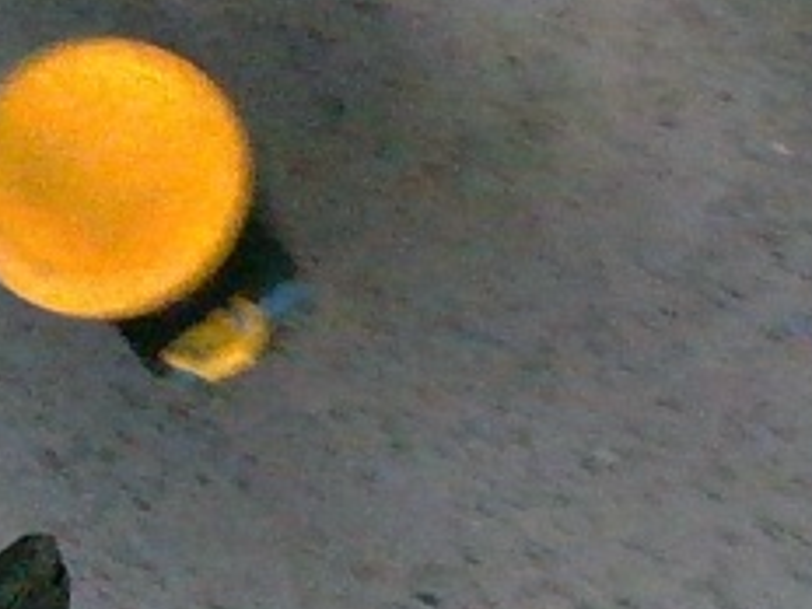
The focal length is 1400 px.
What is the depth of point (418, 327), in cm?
25.0
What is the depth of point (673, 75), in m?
0.261
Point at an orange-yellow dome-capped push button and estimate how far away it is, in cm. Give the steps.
Position in the image: (106, 152)
Edges: (103, 40), (103, 316)
Span in the image = 316 - 40 = 276 px
Actual span: about 3.6 cm
Distance = focal length * actual span / span in the image = 1400 * 3.6 / 276 = 18.3 cm
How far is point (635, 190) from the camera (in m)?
0.256
